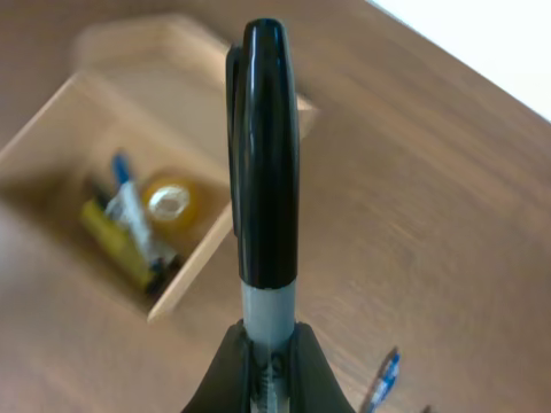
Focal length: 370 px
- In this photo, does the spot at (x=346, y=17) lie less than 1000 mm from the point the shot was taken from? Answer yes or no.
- yes
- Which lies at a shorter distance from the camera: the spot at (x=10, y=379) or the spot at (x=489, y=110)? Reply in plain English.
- It looks like the spot at (x=10, y=379) is nearer.
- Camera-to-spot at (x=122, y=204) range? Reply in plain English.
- Roughly 412 mm.
